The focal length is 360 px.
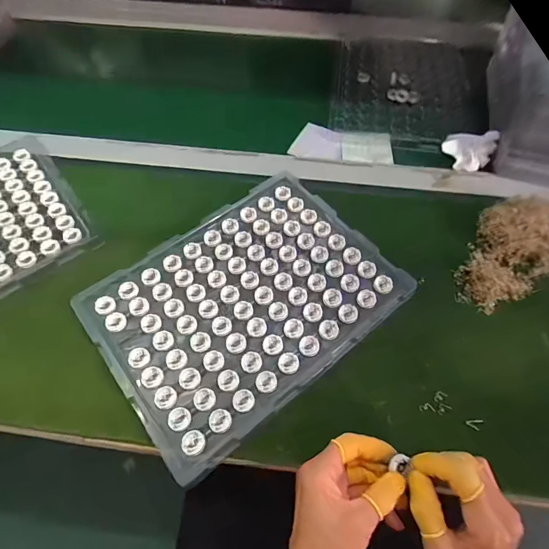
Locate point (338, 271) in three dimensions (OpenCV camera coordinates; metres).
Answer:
(0.082, -0.004, 0.463)

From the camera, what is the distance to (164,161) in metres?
0.563

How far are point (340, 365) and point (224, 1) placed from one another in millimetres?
934

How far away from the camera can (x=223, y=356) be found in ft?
1.342

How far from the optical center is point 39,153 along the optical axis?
22.56 inches

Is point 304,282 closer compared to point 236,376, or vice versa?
point 236,376

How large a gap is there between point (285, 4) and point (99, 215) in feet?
2.471

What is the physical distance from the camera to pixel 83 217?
50.6 cm

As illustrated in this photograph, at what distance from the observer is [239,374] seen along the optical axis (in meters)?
0.401

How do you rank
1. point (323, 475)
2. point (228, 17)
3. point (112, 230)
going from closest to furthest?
point (323, 475) → point (112, 230) → point (228, 17)

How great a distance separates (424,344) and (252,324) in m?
0.205

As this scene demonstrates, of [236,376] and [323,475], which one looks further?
[236,376]

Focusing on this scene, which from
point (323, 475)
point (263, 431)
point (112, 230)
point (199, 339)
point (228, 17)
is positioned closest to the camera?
point (323, 475)

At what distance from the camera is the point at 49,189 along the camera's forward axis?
534 millimetres

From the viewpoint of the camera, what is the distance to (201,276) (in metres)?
0.463

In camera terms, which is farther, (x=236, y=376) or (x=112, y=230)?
(x=112, y=230)

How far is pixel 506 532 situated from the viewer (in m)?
0.258

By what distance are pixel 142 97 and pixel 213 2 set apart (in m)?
0.425

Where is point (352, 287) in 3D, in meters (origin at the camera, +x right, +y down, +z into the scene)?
(0.097, 0.017, 0.450)

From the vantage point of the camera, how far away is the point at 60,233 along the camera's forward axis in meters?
0.494

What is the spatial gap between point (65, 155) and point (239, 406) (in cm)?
48.3

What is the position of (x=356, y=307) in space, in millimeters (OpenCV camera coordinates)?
(99, 40, 439)

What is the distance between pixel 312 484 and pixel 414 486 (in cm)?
8.3
